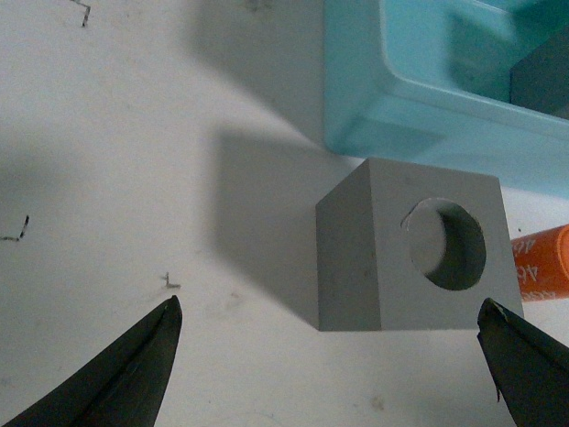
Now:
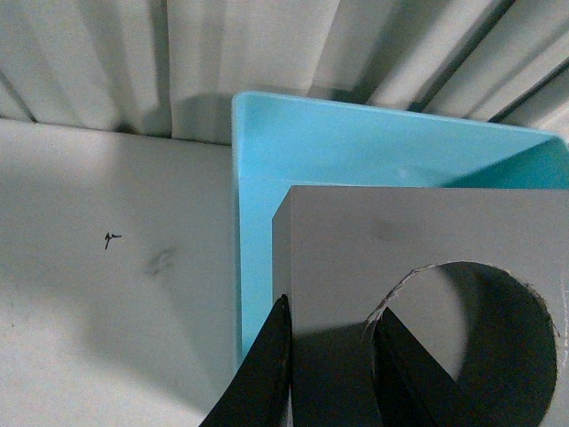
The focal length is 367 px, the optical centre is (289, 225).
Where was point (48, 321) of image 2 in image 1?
[158, 22]
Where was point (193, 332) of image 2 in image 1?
[289, 65]
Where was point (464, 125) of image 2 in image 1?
out of view
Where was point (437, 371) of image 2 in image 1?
on the gripper
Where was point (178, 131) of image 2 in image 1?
out of view
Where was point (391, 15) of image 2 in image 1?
out of view
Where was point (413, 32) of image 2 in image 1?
out of view
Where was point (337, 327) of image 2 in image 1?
moved
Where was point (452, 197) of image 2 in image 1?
moved
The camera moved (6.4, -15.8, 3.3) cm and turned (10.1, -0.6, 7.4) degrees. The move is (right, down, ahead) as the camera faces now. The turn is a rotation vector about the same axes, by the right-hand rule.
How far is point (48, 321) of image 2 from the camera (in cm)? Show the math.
Match in image 1: (158, 22)
Lens distortion: small
With the camera's turn undone = (158, 22) rotated by (-10.1, 0.6, -7.4) degrees = (152, 116)
Disparity in y = 116 - 321 = -205 px
Pixels from centre = 116 - 225 = -109 px
Depth = (focal length * move down - pixels from centre * move ahead) / disparity = (367 * (-15.8) - (-109) * 3.3) / (-205) = (-5798.6 - (-359.7)) / (-205) = -5438.9 / (-205) = 26.5 cm
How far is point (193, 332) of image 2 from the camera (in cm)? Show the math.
Match in image 1: (289, 65)
Lens distortion: small
With the camera's turn undone = (289, 65) rotated by (-10.1, 0.6, -7.4) degrees = (277, 138)
Disparity in y = 138 - 332 = -194 px
Pixels from centre = 138 - 225 = -87 px
Depth = (focal length * move down - pixels from centre * move ahead) / disparity = (367 * (-15.8) - (-87) * 3.3) / (-194) = (-5798.6 - (-287.1)) / (-194) = -5511.5 / (-194) = 28.4 cm
